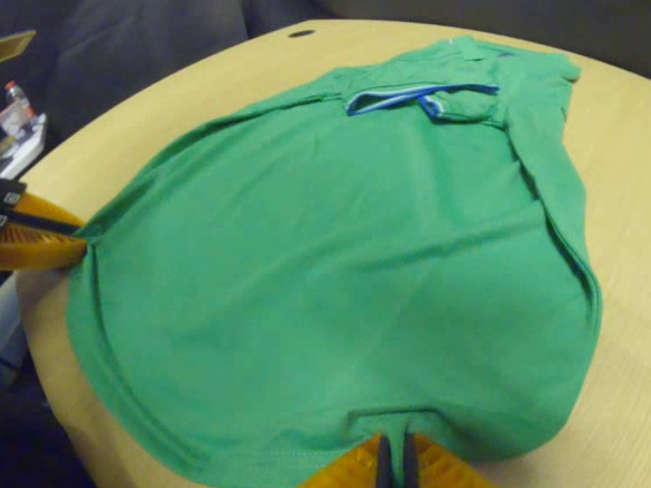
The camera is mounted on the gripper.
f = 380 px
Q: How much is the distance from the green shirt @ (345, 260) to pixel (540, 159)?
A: About 16.1 centimetres
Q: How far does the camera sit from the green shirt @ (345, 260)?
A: About 19.8 centimetres
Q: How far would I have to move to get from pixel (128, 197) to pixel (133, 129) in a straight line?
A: About 23.9 centimetres
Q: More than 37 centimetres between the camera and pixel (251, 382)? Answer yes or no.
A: No
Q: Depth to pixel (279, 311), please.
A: About 18.8 centimetres
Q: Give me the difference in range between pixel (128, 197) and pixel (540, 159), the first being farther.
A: About 7.4 centimetres
